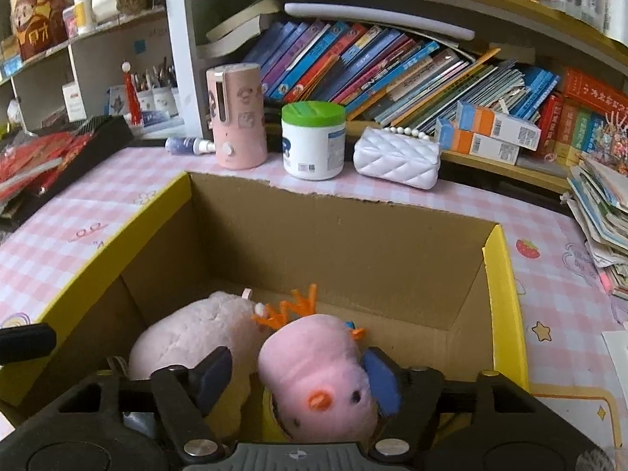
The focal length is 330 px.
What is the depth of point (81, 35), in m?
0.507
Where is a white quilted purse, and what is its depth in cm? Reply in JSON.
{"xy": [397, 158], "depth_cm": 41.5}
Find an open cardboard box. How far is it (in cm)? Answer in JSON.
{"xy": [500, 291], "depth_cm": 15.8}
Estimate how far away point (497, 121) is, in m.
0.404
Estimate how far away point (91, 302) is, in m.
0.172
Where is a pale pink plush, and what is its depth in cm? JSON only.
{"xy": [186, 335], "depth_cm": 18.6}
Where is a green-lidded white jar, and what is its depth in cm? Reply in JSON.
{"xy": [314, 141], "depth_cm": 41.6}
